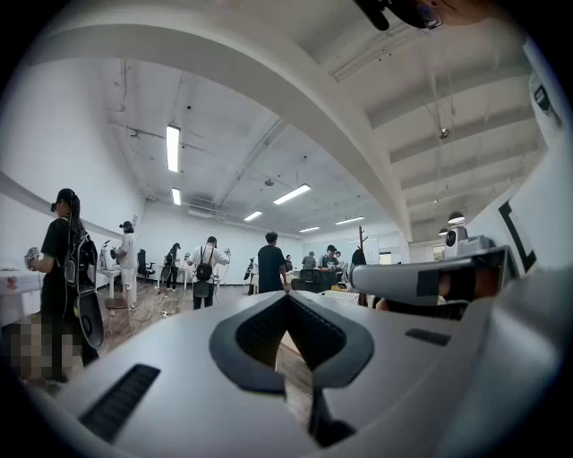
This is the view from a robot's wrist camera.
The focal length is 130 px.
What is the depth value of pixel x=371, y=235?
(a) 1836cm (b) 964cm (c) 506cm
(c) 506cm
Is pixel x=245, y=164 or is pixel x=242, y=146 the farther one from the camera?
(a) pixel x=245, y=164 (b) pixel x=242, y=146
(a) pixel x=245, y=164
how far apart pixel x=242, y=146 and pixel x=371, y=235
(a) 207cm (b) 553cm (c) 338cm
(b) 553cm
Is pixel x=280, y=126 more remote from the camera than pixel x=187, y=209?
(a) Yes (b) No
(b) No
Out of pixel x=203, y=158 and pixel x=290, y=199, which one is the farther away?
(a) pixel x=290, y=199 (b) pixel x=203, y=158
(a) pixel x=290, y=199
